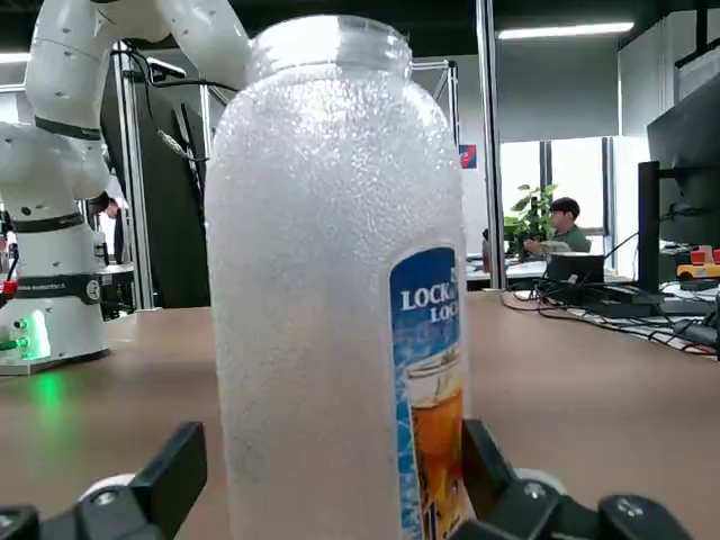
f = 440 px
Question: Locate a bottle with one point.
Answer: (x=333, y=281)

